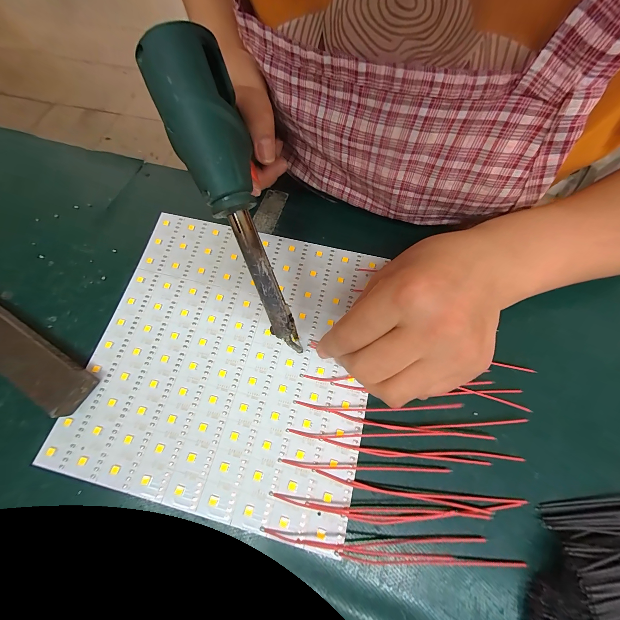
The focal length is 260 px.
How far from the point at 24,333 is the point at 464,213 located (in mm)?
341

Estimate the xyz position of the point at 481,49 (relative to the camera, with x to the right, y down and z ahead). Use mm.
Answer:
(89, -136, 136)

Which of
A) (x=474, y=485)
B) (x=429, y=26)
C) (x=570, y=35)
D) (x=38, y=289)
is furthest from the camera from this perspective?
(x=38, y=289)

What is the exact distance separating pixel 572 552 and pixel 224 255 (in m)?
0.307

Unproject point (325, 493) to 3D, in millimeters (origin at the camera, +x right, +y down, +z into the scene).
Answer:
(10, 120, 170)

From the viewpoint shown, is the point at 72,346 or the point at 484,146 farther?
the point at 72,346

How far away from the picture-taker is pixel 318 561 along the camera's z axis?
6.29 inches

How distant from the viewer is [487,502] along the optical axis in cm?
17.0

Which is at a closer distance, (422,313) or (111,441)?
(422,313)

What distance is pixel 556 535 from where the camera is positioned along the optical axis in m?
0.160

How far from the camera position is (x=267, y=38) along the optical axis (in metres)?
0.163

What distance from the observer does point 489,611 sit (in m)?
0.152

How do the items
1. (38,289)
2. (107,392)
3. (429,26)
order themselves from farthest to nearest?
1. (38,289)
2. (107,392)
3. (429,26)

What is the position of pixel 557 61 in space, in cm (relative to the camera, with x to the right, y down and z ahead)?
(11.1, -11.1, 11.7)

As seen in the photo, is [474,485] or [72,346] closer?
[474,485]

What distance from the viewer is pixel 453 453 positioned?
178 mm

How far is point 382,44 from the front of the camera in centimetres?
15.0

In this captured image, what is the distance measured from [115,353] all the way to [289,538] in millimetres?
181

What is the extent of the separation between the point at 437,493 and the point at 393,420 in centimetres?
5.0

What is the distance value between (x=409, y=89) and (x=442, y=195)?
0.215 feet

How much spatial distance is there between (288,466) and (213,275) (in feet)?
0.522

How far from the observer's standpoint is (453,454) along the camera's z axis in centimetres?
17.8

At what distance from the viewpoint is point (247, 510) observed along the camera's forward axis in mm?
166
